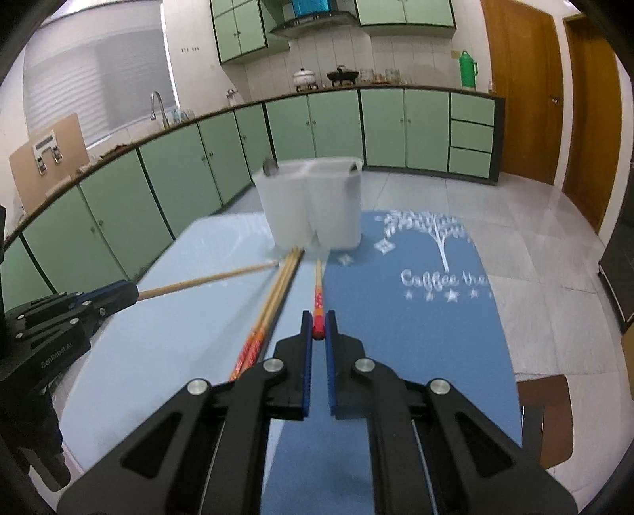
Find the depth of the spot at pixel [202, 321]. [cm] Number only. 28.6
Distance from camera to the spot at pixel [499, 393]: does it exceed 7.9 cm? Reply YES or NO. YES.
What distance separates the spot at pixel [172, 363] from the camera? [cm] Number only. 23.7
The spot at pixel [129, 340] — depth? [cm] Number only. 26.7
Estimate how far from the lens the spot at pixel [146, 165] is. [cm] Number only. 111.8
